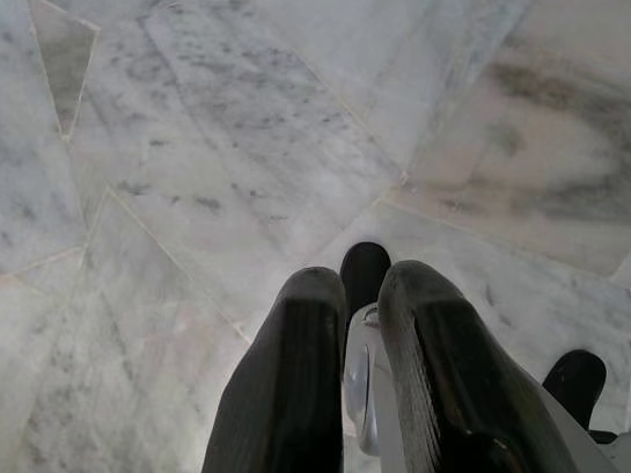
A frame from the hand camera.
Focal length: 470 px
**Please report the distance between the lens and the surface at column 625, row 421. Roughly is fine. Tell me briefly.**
It's about 66 centimetres away.

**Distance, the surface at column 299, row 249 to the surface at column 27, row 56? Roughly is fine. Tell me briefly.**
About 48 centimetres apart.

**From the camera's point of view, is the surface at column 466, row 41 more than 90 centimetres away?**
Nope

